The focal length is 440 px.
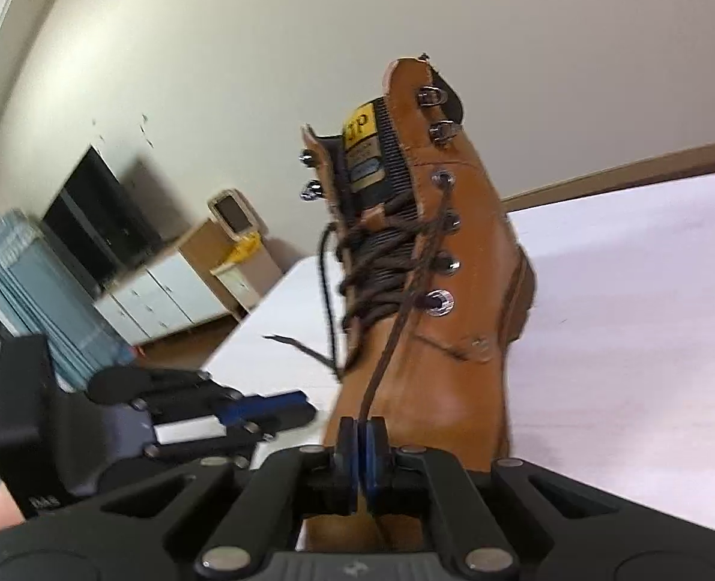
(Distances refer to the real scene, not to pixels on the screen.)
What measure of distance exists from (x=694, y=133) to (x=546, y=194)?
69.5cm

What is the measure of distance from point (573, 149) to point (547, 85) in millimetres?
275

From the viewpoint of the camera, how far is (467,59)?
1514 mm

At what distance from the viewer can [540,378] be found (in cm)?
25.8

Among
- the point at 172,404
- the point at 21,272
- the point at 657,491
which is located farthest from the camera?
the point at 21,272

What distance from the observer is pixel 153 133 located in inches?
92.87

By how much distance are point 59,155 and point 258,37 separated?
2.079 m

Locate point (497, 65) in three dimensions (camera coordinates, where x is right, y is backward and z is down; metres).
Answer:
(0.515, -1.481, -0.844)

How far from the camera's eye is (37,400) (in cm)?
19.2

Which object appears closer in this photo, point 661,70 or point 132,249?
point 661,70

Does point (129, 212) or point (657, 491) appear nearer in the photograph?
point (657, 491)

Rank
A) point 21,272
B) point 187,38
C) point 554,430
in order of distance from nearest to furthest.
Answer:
point 554,430 < point 187,38 < point 21,272

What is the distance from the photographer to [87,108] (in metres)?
2.394

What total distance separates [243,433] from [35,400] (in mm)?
156

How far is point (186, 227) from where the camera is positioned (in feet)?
9.112

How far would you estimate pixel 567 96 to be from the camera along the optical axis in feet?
4.731

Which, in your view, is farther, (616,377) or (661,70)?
(661,70)

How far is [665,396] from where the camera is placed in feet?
0.634

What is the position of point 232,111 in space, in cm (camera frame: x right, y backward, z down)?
(-62.0, -208.0, -90.0)

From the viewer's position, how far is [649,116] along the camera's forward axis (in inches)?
52.49

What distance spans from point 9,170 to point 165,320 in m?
2.331

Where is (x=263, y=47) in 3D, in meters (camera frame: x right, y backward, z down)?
(-0.417, -1.792, -1.092)

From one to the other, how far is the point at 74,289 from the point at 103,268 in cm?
65.6
